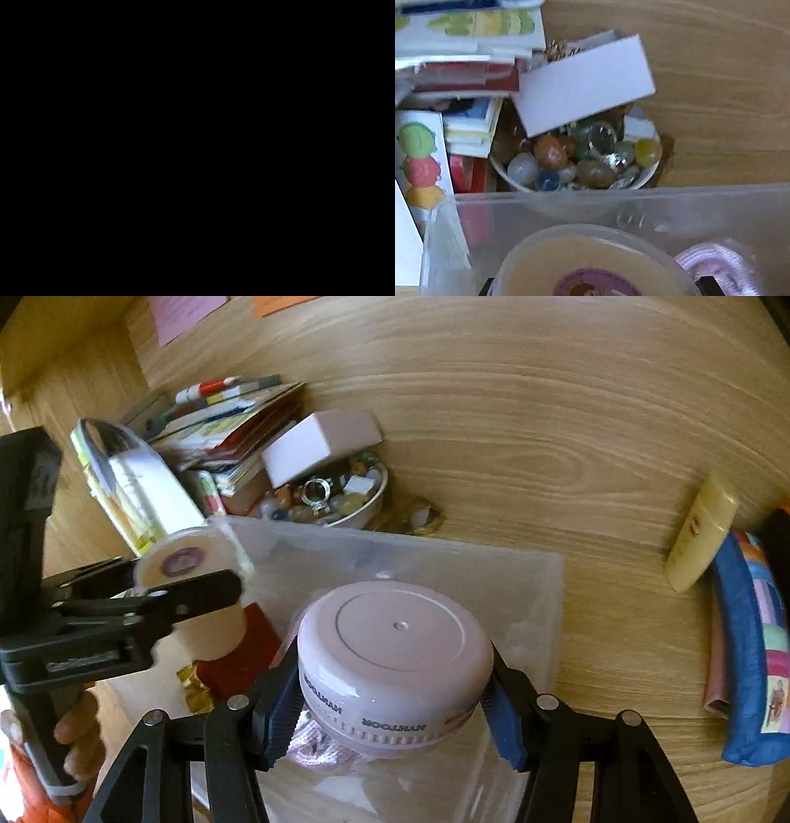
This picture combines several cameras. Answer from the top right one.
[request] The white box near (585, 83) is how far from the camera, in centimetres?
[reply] About 16.3 cm
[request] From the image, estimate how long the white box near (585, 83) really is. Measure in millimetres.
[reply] About 71 mm
